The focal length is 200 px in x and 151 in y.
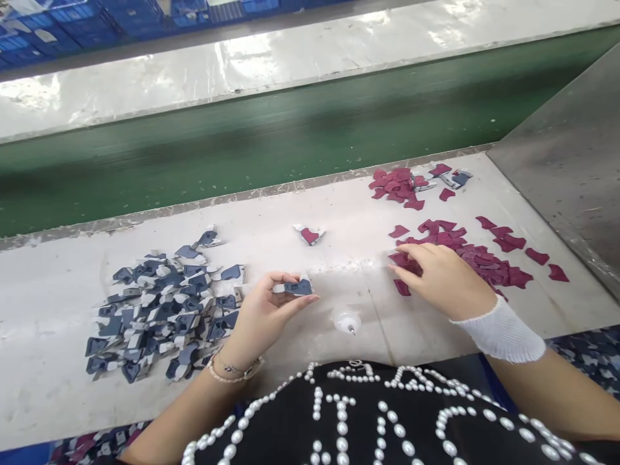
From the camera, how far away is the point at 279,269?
355 millimetres

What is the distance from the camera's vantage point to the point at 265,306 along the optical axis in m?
0.255

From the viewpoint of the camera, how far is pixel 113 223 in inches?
16.80

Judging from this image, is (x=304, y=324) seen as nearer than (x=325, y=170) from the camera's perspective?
Yes

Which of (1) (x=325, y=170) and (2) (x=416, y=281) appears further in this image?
(1) (x=325, y=170)

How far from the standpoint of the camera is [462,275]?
226mm

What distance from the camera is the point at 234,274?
34.5cm

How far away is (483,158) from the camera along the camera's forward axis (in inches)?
15.53

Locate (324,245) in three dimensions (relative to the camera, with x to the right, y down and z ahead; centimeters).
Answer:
(2.6, 3.0, 36.2)

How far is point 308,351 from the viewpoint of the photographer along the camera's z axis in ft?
1.015

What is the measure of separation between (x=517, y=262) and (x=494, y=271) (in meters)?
0.047

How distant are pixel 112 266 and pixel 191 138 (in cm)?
42.3

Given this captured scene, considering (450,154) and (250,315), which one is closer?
(250,315)

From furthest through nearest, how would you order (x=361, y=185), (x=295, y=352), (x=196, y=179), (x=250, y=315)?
(x=196, y=179) → (x=361, y=185) → (x=295, y=352) → (x=250, y=315)

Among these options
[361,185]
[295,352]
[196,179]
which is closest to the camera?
[295,352]

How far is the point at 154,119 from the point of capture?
0.547 metres

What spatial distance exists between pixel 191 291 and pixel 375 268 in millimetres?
312

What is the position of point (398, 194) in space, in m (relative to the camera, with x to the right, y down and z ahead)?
(0.167, -0.095, 0.375)

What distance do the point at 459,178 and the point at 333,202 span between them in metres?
0.243

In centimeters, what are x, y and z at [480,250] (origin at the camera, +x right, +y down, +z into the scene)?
(28.4, 3.9, 33.2)

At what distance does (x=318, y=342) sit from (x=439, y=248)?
0.252 m

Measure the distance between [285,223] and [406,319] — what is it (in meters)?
0.284

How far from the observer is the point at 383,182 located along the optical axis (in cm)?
38.8
